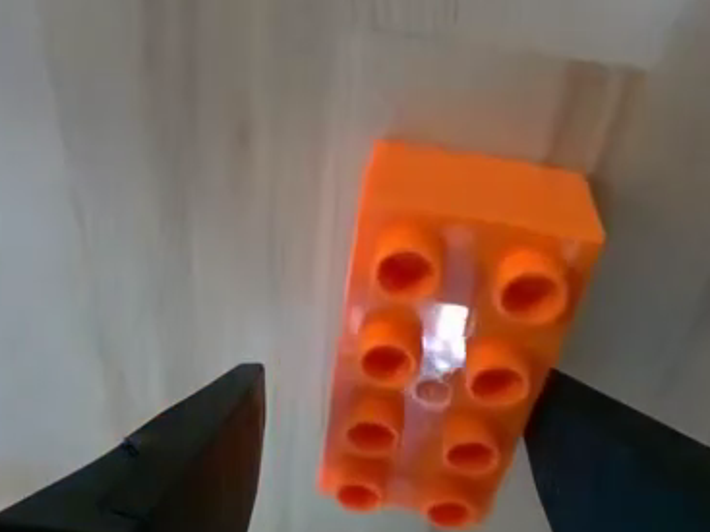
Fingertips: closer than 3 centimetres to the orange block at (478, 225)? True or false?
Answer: False.
